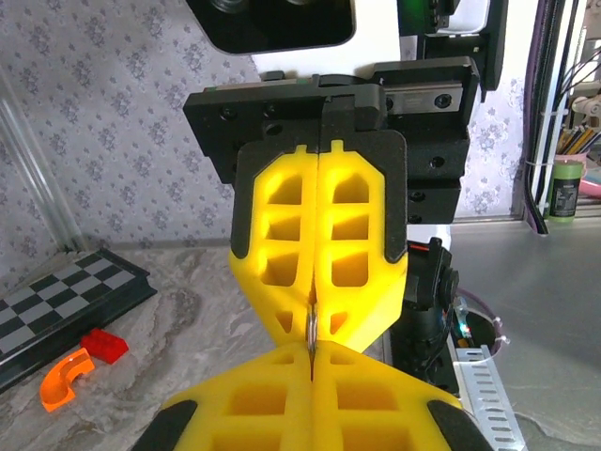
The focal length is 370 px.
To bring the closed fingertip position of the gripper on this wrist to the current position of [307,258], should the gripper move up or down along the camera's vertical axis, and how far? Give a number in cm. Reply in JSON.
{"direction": "up", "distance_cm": 2.6}

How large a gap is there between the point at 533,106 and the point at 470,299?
0.343 m

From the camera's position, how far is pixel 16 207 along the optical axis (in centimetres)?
77.5

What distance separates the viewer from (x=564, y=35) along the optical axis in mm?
542

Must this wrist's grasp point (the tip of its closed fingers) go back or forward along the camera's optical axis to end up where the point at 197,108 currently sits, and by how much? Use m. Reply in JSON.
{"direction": "forward", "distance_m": 0.036}

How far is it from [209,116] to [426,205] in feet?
0.306

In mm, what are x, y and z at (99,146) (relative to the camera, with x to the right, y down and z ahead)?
(-437, -170, 775)

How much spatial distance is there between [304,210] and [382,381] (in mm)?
53

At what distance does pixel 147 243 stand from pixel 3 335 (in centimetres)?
37.9

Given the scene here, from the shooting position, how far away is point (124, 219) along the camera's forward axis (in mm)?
859

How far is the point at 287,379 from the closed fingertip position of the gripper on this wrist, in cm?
2.2

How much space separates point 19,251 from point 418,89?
92.4cm

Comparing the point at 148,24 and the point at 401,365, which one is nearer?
the point at 401,365

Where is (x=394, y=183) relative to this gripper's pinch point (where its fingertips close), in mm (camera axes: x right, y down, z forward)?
(24, -47, 13)

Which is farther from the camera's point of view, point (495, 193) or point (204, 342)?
point (495, 193)

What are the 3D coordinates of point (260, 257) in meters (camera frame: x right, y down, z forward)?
(-0.013, 0.009, 0.106)

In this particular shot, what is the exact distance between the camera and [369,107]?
0.113 meters

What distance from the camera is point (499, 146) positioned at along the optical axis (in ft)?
2.186

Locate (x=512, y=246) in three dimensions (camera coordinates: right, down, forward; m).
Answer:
(0.361, 0.036, 0.637)

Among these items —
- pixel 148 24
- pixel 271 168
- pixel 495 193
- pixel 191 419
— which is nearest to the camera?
pixel 191 419

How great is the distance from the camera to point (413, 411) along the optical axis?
61 mm

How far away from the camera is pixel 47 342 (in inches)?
20.48

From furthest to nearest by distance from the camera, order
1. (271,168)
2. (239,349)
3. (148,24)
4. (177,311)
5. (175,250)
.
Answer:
(175,250) → (148,24) → (177,311) → (239,349) → (271,168)

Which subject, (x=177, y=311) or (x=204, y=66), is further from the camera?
(x=204, y=66)

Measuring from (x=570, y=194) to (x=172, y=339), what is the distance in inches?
28.20

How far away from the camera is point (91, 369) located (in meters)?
0.505

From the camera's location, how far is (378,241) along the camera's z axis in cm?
10.2
